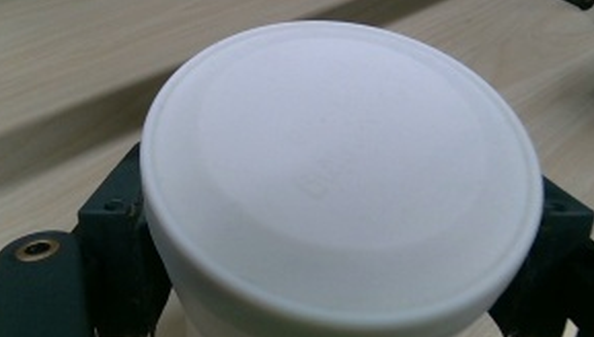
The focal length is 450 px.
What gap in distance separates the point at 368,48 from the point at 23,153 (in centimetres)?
21.6

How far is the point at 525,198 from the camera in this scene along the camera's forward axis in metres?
0.070

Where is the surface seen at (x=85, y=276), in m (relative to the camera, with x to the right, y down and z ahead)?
(-0.031, 0.016, 0.064)

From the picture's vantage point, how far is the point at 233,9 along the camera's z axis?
0.330 meters

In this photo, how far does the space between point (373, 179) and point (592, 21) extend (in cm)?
37.2

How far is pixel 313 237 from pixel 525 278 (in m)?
0.041

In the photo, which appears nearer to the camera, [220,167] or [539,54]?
[220,167]

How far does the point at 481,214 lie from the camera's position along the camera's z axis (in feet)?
0.220

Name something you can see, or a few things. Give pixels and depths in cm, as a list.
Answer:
- white-lidded jar (338, 194): 6.7 cm

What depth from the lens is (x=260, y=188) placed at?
0.066m

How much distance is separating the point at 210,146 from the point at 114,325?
0.121 feet

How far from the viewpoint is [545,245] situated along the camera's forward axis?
7.7cm

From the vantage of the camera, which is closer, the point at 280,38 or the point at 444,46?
the point at 280,38

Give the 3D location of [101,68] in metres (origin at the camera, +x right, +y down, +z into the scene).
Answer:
(-0.126, -0.064, 0.278)

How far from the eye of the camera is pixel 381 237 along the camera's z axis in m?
0.063

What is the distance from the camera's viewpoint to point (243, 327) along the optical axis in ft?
0.205

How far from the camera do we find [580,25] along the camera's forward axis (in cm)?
34.4

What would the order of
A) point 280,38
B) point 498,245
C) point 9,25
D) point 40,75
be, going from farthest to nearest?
point 9,25
point 40,75
point 280,38
point 498,245
